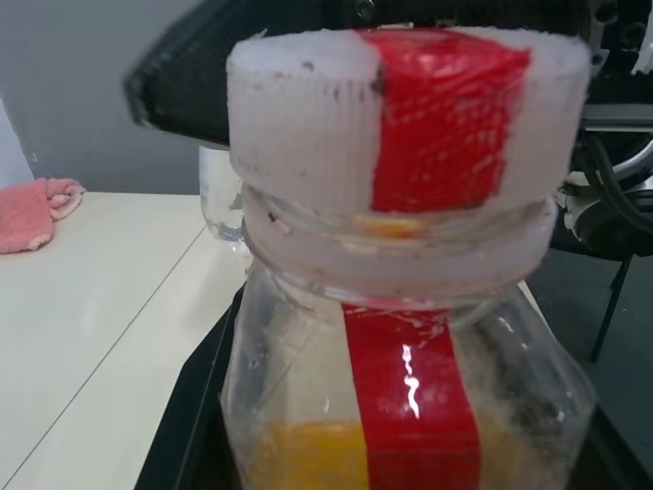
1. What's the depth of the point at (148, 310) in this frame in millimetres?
I'd estimate 393 mm.
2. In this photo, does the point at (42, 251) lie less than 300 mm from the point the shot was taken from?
No.
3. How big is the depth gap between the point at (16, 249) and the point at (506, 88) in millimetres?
Close to 441 mm.
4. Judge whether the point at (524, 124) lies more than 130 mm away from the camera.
No.
